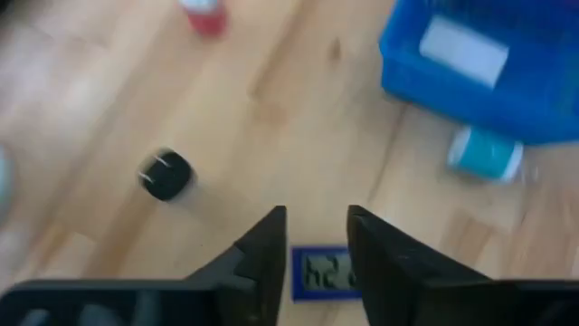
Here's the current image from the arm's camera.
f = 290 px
I'd like to know the width of the black adapter. Reply in plain English.
About 3.0 centimeters across.

From the camera, how far is the black adapter? Reply in plain English.
About 18.6 centimeters.

How far into the scene is the blue timer, counting from the camera? Reply in plain English.
Around 19.9 centimeters.

